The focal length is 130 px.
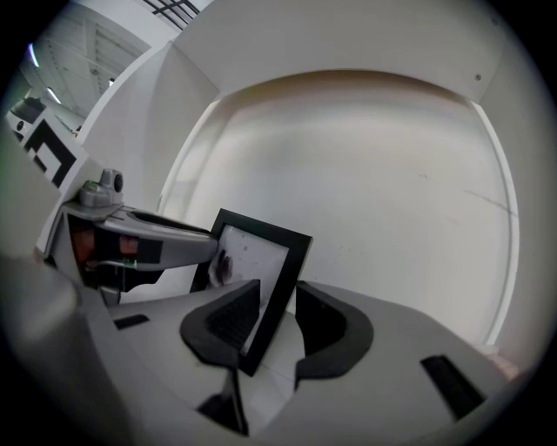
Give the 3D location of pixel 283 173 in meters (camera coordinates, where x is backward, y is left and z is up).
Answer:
(-0.218, -0.008, 0.077)

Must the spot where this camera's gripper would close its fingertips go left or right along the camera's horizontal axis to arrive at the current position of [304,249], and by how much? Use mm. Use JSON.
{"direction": "right", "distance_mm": 28}

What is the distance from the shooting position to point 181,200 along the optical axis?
38.3cm

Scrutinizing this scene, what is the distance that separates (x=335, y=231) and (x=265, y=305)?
0.117 m

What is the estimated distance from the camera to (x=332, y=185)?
0.574ft

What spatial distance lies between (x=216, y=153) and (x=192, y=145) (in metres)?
0.287

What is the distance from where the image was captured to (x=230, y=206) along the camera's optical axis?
0.846 feet

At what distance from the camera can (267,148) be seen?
253 millimetres

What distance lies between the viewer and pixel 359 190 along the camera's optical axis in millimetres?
156

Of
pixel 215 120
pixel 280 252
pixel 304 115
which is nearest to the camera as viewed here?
pixel 280 252

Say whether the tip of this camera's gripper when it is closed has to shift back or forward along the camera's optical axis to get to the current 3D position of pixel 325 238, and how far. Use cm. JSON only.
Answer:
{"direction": "forward", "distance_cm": 5.6}

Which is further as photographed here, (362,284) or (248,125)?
(248,125)

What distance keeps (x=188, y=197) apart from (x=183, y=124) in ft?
0.701

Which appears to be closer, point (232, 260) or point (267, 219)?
point (232, 260)

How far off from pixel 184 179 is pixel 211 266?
0.434 meters

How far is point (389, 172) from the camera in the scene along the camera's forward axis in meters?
0.141

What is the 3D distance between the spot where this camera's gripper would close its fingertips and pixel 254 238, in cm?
4.2

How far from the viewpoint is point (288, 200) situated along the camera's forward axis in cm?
20.0

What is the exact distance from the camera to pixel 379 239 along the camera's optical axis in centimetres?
13.2

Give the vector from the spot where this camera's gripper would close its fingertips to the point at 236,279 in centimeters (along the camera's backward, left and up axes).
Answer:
(-1.6, 3.6, -0.8)

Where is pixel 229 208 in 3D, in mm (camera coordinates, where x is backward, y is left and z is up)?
(-257, 100, 21)

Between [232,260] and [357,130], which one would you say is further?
[357,130]

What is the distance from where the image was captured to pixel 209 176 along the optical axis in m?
0.330

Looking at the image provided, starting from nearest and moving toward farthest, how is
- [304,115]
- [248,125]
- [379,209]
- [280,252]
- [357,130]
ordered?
[280,252] < [379,209] < [357,130] < [304,115] < [248,125]

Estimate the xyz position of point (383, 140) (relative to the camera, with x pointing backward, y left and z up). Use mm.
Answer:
(-151, -161, 120)

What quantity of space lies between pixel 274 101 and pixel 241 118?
11.7 cm

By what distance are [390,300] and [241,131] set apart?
0.459m
